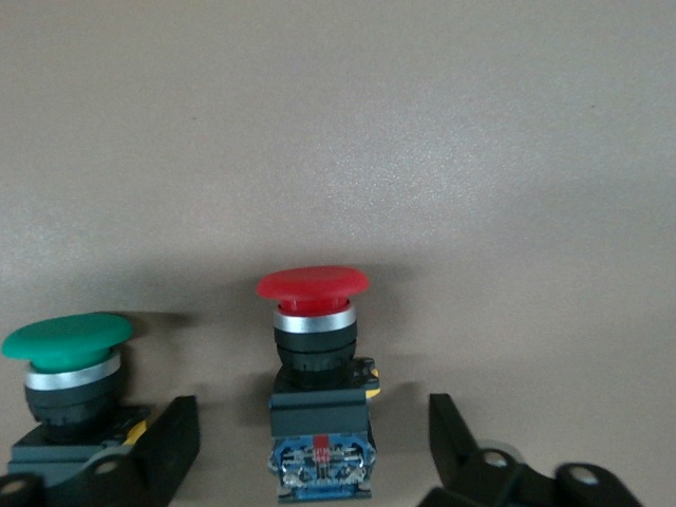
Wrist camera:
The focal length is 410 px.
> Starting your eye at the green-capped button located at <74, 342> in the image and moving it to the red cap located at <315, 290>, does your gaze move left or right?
Right.
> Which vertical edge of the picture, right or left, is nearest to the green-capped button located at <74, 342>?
Left.
